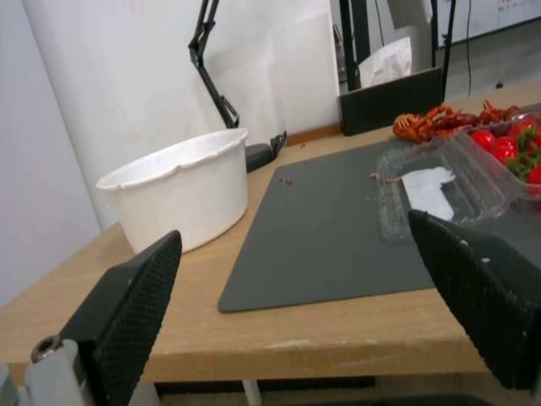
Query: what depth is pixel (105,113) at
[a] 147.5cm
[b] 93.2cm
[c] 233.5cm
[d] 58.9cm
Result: [b] 93.2cm
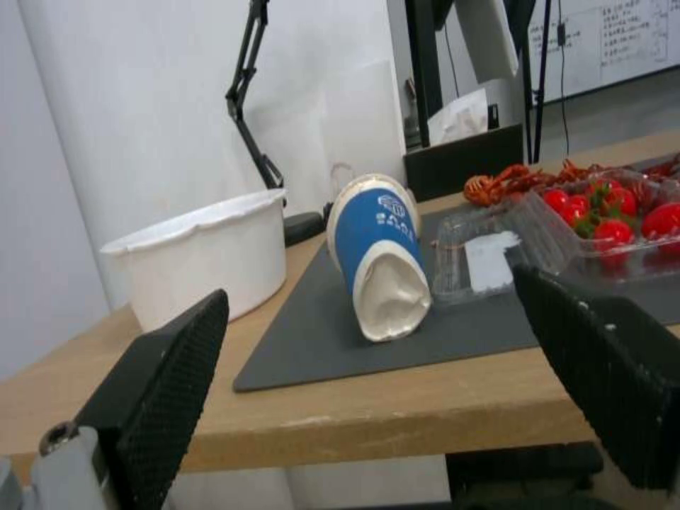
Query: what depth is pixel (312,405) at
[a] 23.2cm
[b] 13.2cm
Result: [a] 23.2cm
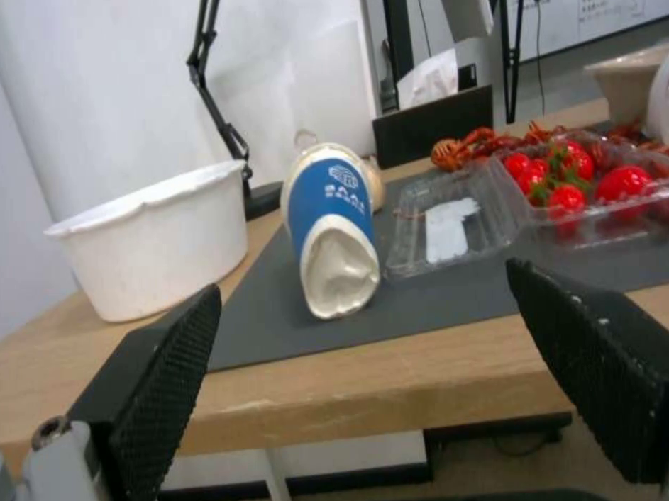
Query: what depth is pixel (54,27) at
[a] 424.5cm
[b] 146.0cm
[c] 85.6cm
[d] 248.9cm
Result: [c] 85.6cm
